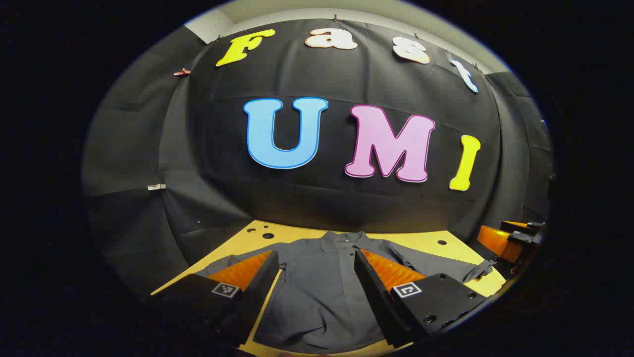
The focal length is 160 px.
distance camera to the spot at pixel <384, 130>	53.2 cm
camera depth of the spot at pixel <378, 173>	59.9 cm
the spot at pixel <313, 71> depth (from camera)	49.2 cm
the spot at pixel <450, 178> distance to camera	55.0 cm
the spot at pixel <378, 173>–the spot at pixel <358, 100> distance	33.6 cm
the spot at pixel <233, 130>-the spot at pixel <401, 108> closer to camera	the spot at pixel <401, 108>
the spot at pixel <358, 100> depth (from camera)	51.5 cm
